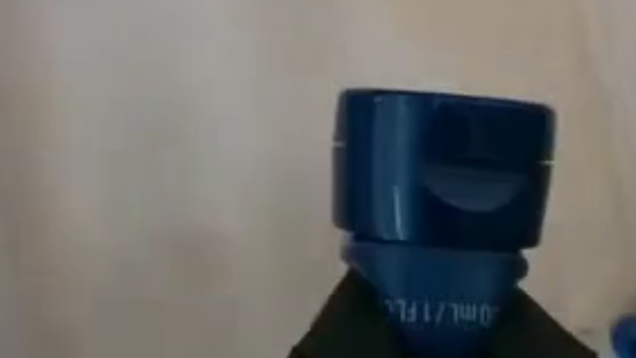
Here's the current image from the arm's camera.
I want to know how far the small dark tube at (x=442, y=182) is from the camera. Reply in plain English.
Answer:
It's 8.4 cm away.
I want to know how far the point at (x=66, y=223) is from the camera. Reply in plain English.
Answer:
It's 17.1 cm away.
I want to know how far the point at (x=87, y=307) is from the camera. Reply in plain English.
Answer:
It's 17.0 cm away.
I want to know how far the point at (x=55, y=318) is from the camera. Reply in plain English.
Answer:
It's 17.0 cm away.
I want to know how far the point at (x=216, y=53) is from the camera. Reply in plain English.
Answer:
It's 17.4 cm away.
I want to know how far the point at (x=188, y=236) is from the camera. Reply in plain English.
Answer:
It's 17.1 cm away.
So how far away from us is the point at (x=539, y=1) in this picture? Reply in plain English.
Answer:
Roughly 17.3 cm from the viewpoint.
